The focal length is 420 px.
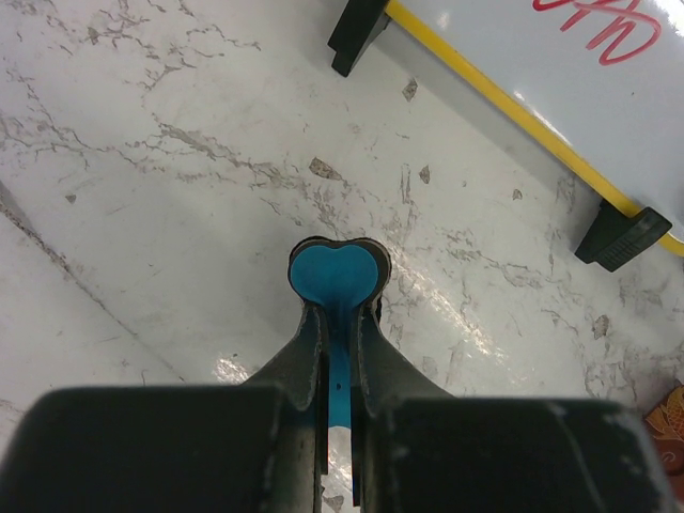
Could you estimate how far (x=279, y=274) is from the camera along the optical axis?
0.632 ft

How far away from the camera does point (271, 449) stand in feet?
0.11

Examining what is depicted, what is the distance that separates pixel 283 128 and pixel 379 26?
0.195ft

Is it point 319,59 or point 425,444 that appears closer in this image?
point 425,444

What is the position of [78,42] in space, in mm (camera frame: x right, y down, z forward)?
(-115, -92, 177)

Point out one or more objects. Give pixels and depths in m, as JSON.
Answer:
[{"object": "blue eraser", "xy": [337, 273], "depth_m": 0.135}]

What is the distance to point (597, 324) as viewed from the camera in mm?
216

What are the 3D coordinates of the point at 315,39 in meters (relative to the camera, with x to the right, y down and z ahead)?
(-0.015, -0.100, 0.190)

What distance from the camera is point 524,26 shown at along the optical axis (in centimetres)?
16.0

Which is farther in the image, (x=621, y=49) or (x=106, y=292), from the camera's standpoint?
(x=106, y=292)

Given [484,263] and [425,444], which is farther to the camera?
[484,263]

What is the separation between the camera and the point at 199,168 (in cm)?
18.6

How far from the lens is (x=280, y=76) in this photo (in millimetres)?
189

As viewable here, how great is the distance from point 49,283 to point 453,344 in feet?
0.61

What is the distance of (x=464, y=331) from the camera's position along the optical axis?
20.6cm

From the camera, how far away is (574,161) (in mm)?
182

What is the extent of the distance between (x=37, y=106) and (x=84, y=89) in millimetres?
20

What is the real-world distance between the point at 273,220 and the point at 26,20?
131mm
